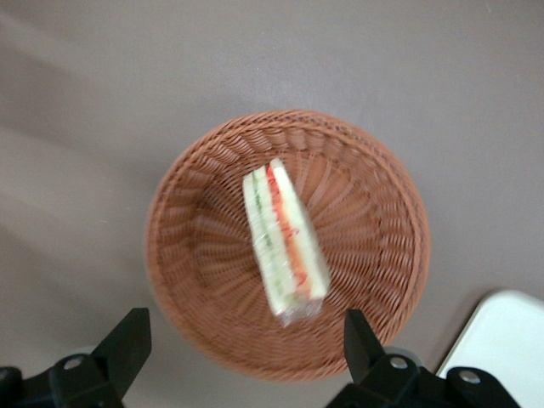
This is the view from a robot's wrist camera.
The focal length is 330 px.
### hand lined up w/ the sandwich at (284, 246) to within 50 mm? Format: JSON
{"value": true}

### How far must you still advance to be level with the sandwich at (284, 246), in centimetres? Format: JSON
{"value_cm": 12.6}

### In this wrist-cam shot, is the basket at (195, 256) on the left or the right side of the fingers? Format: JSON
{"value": "left"}

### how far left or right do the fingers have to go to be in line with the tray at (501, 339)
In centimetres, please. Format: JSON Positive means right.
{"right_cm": 29.2}

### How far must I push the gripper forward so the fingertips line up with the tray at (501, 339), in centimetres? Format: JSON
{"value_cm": 21.6}

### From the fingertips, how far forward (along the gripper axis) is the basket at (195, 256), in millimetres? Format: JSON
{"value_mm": 220}

